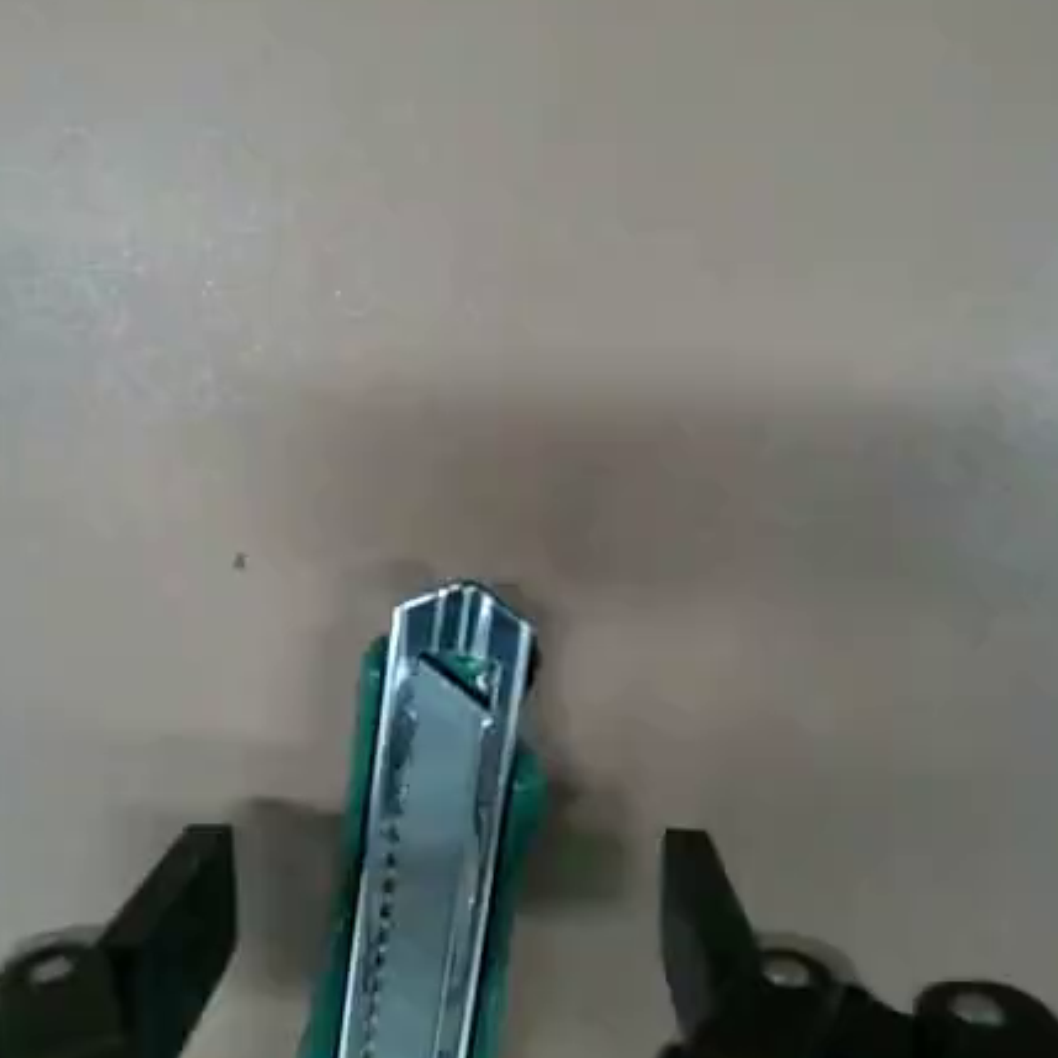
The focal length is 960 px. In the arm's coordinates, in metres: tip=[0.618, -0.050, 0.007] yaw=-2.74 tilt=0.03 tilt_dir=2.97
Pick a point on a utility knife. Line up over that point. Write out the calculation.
Utility knife: pixel (430, 857)
Going straight down, the gripper lands at: (451, 861)
Error right in the image ≈ -0.002 m
Error up in the image ≈ 0.005 m
Image right, in the arm's axes = (cos(yaw), sin(yaw)) = (cos(-2.74), sin(-2.74)) = (-0.920, -0.391)
Image up, in the arm's axes = (-sin(yaw), cos(yaw)) = (0.391, -0.920)
Move = error right × image right + error up × image up = -0.002 × (-0.920, -0.391) + 0.005 × (0.391, -0.920) = (0.004, -0.004) m
Goal = tip + move = (0.618, -0.050) + (0.004, -0.004) = (0.622, -0.054) m
Length of the move = √(0.004² + (-0.004)²) = 0.006 m
Lined up before the move (within 0.02 m)? 0.006 < 0.02, so yes
